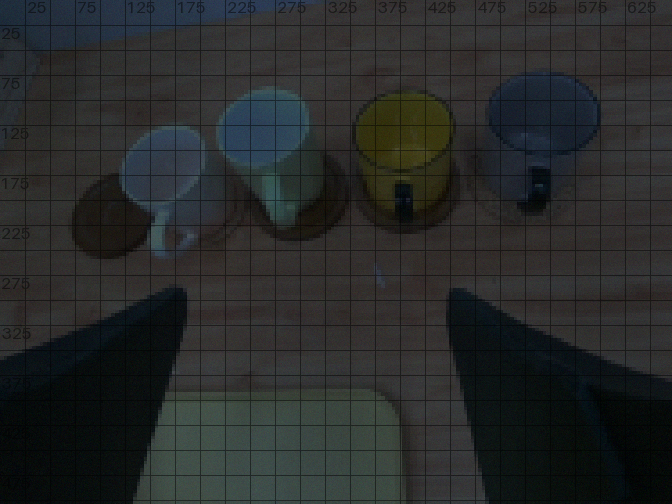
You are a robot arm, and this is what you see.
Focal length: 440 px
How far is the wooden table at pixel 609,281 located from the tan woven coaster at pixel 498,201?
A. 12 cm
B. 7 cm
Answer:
A. 12 cm
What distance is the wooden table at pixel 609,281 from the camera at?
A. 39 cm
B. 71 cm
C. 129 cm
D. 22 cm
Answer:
A. 39 cm
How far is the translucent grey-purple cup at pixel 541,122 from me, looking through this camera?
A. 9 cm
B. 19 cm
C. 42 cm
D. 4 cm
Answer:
C. 42 cm
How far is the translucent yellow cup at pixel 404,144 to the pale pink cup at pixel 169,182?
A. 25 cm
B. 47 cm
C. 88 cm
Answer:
A. 25 cm
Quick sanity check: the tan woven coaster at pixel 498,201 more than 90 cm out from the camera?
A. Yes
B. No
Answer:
B. No
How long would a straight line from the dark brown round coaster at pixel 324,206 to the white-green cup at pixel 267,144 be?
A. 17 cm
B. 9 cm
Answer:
B. 9 cm
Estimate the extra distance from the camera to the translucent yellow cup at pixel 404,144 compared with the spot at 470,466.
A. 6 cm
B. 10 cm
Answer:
B. 10 cm
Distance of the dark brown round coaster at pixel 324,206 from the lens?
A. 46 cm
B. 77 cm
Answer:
A. 46 cm
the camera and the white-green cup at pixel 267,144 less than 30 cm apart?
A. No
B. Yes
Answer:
A. No
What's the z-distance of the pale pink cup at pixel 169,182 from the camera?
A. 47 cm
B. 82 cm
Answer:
A. 47 cm
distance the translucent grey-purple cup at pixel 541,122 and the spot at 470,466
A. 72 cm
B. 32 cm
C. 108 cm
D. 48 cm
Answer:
B. 32 cm
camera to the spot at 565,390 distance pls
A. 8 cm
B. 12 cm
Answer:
A. 8 cm
